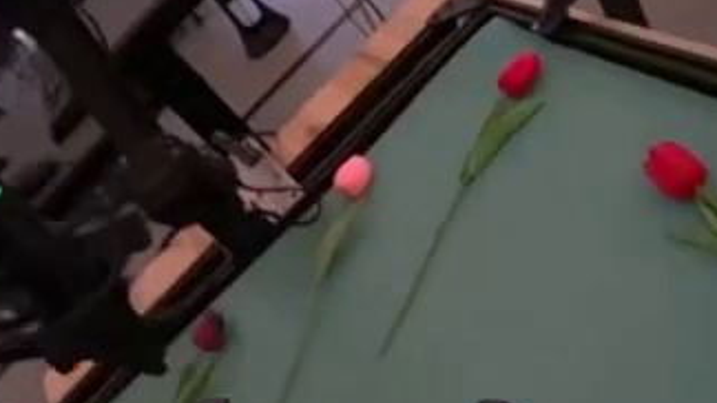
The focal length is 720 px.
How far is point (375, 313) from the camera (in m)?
0.66
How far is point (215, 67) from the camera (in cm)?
335.5
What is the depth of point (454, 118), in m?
0.73
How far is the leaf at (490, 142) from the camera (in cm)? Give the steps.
True span: about 9.5 cm
Opposite edges: (460, 176), (528, 100)
Span in the image = sqrt((528 - 460)^2 + (176 - 100)^2) = 102 px
Depth = focal length * true span / span in the image = 720 * 9.5 / 102 = 67.1 cm
